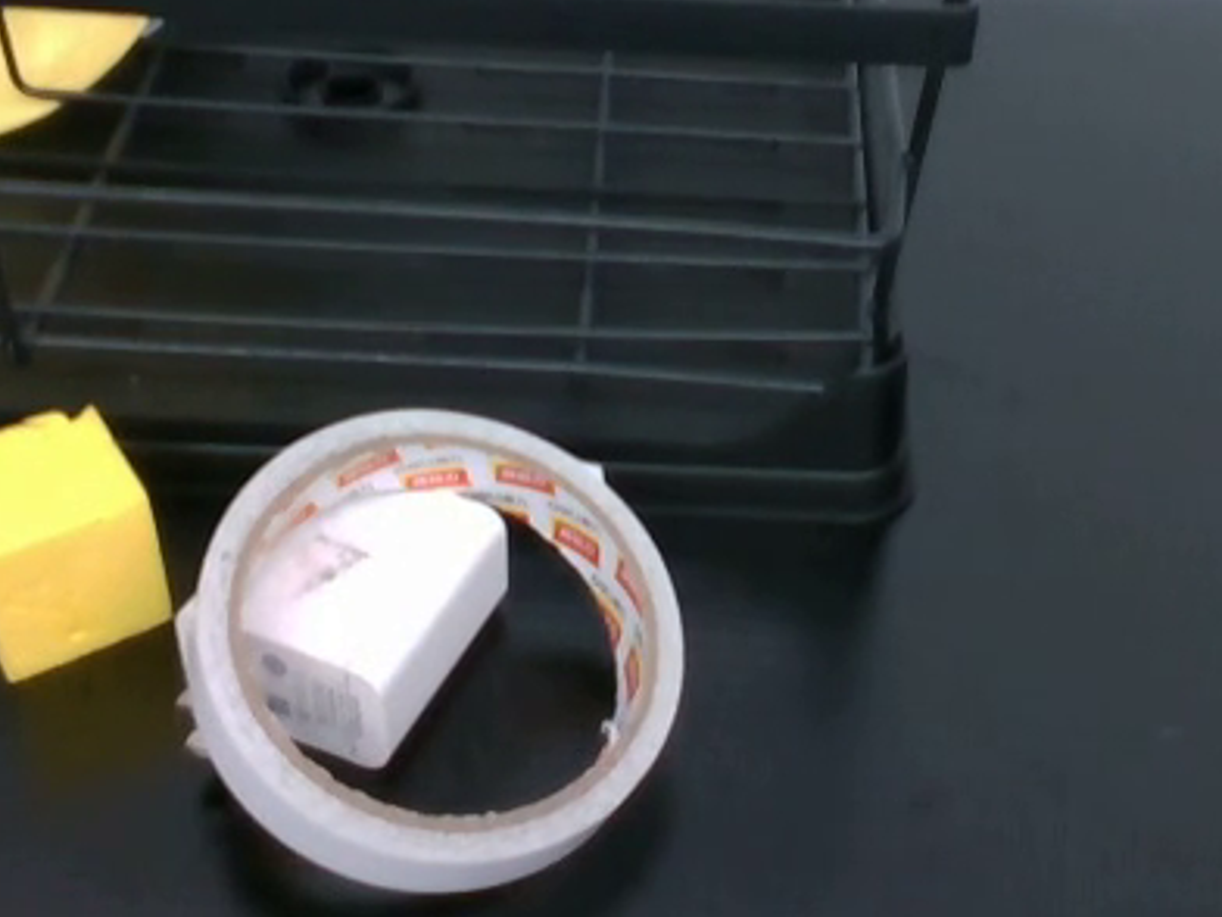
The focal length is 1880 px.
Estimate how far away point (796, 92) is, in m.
0.571
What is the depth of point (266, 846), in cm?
36.3
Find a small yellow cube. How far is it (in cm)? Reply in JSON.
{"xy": [45, 506], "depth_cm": 38.4}
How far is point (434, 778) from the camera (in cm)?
37.7
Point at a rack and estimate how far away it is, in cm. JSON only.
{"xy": [534, 123], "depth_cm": 53.9}
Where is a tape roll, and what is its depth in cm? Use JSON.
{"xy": [375, 843], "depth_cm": 33.9}
